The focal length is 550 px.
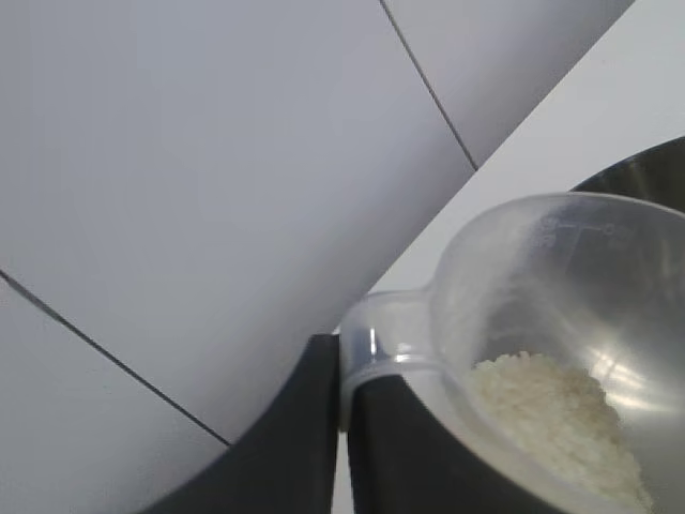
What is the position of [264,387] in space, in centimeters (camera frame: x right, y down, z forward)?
(-8.0, 13.7, 52.7)

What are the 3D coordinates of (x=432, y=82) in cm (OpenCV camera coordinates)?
(8.2, -15.7, 54.4)

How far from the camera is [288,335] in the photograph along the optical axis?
528mm

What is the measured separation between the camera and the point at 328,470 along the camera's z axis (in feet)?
0.235

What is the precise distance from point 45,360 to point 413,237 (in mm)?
349

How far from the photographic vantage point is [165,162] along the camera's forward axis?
1.400 ft

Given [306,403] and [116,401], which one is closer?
[306,403]

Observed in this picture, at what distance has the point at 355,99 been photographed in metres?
0.503

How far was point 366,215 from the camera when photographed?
54.3 centimetres

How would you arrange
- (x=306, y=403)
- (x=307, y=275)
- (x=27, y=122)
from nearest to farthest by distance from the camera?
(x=306, y=403)
(x=27, y=122)
(x=307, y=275)

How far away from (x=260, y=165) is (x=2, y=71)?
19.0 cm

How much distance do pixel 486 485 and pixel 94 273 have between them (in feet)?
1.364

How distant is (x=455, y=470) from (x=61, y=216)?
1.313ft

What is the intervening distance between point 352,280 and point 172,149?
0.708 feet

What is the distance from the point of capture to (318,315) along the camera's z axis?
539 mm

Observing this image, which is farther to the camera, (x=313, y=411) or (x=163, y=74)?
(x=163, y=74)

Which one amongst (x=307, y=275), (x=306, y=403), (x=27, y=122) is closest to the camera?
(x=306, y=403)

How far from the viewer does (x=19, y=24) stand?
0.356m

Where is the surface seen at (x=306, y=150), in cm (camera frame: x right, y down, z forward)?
(-3.8, -8.2, 49.1)

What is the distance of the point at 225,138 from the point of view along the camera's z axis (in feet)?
1.467

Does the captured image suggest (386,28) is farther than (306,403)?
Yes

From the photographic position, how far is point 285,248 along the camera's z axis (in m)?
0.504

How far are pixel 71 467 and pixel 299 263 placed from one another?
250mm
